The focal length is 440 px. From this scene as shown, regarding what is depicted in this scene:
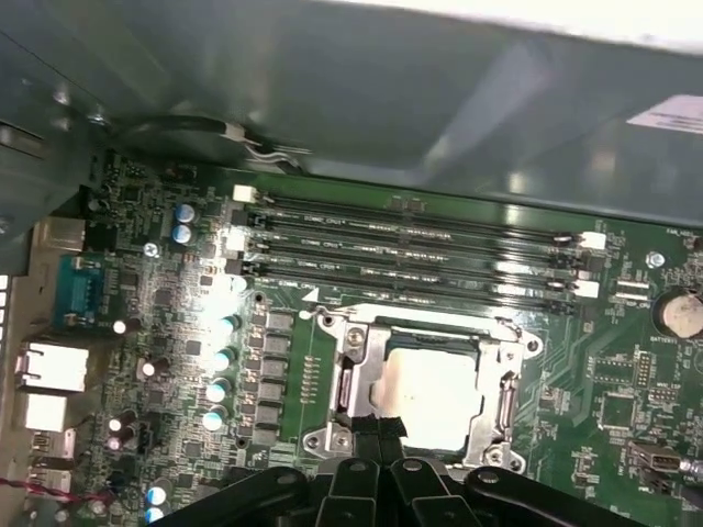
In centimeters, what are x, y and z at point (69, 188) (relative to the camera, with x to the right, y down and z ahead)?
(-9.3, -2.7, 14.3)

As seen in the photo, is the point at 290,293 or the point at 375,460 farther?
the point at 290,293

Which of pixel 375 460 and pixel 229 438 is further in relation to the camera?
pixel 229 438

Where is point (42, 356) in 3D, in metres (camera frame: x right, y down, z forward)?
(-0.119, 0.034, 0.165)

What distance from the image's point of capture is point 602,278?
201 mm

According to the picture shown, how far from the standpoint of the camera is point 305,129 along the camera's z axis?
5.74 inches

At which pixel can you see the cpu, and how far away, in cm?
(434,387), 19.1 cm

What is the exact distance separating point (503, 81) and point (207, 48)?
0.065m

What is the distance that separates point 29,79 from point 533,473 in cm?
24.2

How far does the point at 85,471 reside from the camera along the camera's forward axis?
0.189 metres

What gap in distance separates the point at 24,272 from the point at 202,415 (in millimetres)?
93

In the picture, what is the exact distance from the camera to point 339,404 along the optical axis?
196mm

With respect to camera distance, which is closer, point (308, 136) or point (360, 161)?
point (308, 136)

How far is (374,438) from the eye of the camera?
0.141 meters

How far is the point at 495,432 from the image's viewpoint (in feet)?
0.646

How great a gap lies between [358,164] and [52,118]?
10.8 centimetres

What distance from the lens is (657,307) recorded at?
0.200 metres

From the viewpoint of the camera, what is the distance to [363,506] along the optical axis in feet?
0.293
